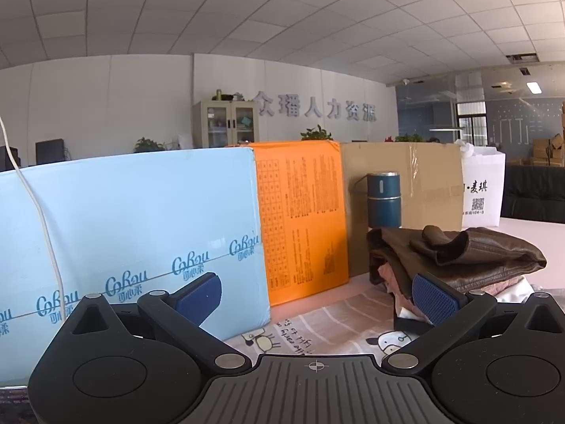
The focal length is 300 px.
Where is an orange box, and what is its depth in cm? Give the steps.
Pixel: (305, 216)
Edge pixels: (293, 141), (315, 293)
Span in pixels = sqrt((315 - 293)^2 + (293 - 141)^2) = 154 px
True span ≈ 28.7 cm
Distance from the camera = focal length * true span / span in pixels = 300 * 28.7 / 154 = 55.9 cm
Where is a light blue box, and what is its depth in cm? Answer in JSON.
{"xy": [127, 231], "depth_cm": 26.8}
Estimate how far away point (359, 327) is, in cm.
41.8
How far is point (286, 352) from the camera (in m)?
0.362
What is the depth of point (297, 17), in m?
2.901
